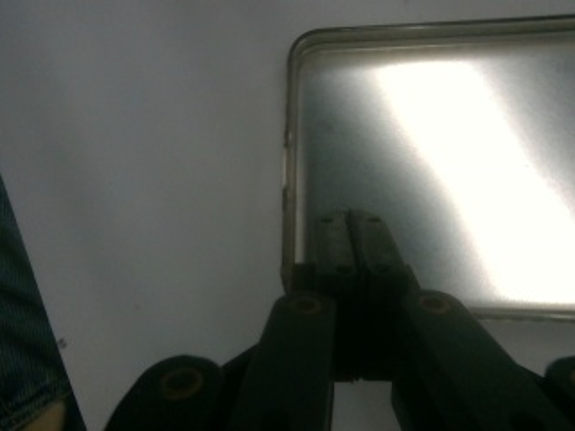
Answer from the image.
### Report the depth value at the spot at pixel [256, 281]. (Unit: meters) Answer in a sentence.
The range from the camera to the spot at pixel [256, 281] is 0.119 m.

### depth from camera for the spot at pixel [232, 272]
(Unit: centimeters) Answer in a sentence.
The z-distance from the camera to the spot at pixel [232, 272] is 12.1 cm.

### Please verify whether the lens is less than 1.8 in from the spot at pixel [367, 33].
no

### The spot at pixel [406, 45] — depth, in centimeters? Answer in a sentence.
The spot at pixel [406, 45] is at a depth of 9.7 cm.

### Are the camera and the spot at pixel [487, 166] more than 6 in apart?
no

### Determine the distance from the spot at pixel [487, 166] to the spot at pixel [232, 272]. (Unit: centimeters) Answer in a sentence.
The segment joining the spot at pixel [487, 166] and the spot at pixel [232, 272] has a length of 8.1 cm.

